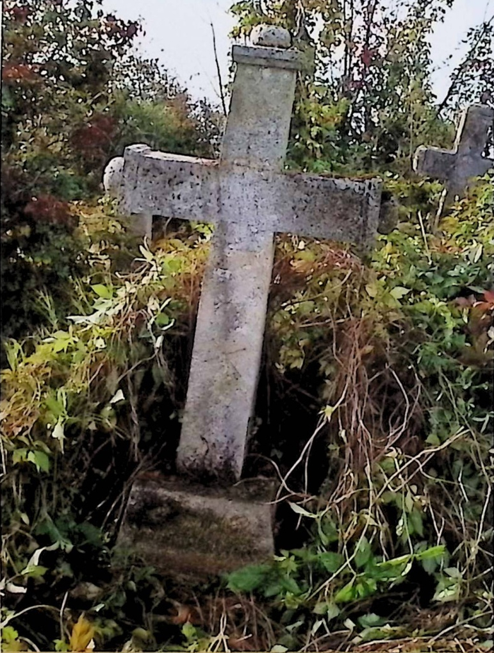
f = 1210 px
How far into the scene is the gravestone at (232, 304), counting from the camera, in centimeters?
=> About 364.4 centimeters
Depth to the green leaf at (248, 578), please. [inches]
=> About 140.7 inches
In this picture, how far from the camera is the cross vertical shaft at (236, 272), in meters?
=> About 3.626 meters
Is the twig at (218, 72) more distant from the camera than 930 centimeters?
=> No
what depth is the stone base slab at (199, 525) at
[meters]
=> About 3.622 meters
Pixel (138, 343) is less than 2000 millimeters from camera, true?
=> No
